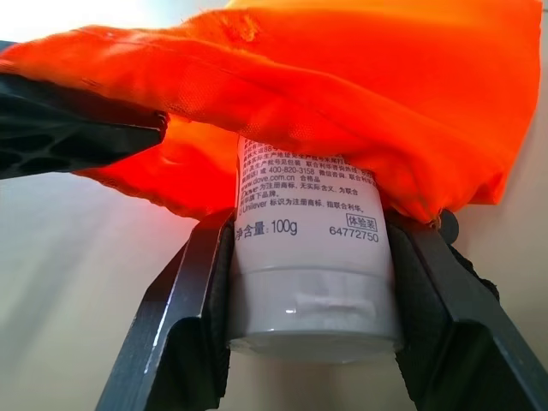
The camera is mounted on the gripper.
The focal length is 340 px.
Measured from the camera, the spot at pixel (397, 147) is 7.3 centimetres away.
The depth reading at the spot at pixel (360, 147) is 7.4 centimetres.
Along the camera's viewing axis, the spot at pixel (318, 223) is 6.9 centimetres out.
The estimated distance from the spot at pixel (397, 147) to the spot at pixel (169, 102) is 4.9 centimetres.
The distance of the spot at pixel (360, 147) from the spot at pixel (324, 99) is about 1.3 centimetres.
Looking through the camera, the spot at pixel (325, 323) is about 6.0 centimetres away.
